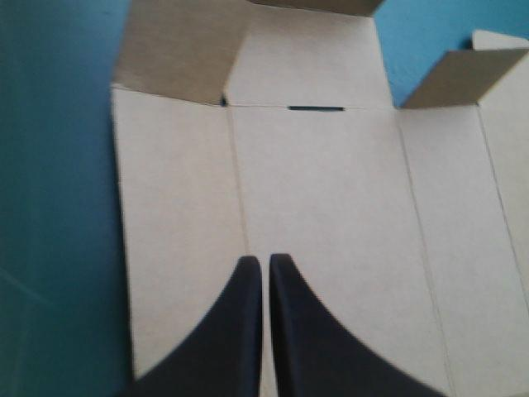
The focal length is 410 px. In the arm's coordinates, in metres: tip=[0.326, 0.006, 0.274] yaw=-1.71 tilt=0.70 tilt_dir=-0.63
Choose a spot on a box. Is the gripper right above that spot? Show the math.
Box: at (331, 207)
Spot straight below the gripper: (163, 283)
Gap right in the image: about 0.150 m
Gap up in the image: about 0.063 m
Image right, in the arm's axes = (cos(yaw), sin(yaw)) = (cos(-1.71), sin(-1.71)) = (-0.139, -0.990)
Image up, in the arm's axes = (-sin(yaw), cos(yaw)) = (0.990, -0.139)
Move = gap right * image right + gap up * image up = 0.150 * (-0.139, -0.990) + 0.063 * (0.990, -0.139) = (0.042, -0.157) m
Target = tip + move = (0.326, 0.006) + (0.042, -0.157) = (0.368, -0.151) m
Distance to move = sqrt(0.042^2 + (-0.157)^2) = 0.163 m
Lined up (within 0.02 m)? 0.163 >= 0.02, so no
